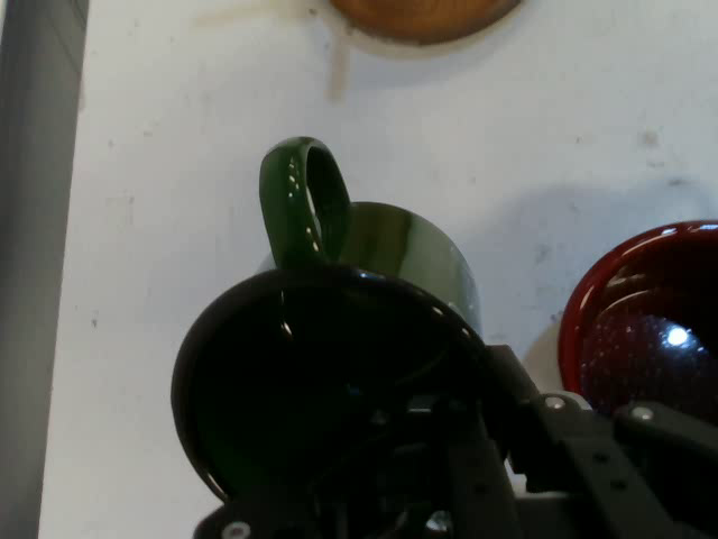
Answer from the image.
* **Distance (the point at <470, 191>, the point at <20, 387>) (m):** 0.294
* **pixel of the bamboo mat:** No bamboo mat visible.
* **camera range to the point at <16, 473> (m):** 0.405
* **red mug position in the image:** <651, 326>
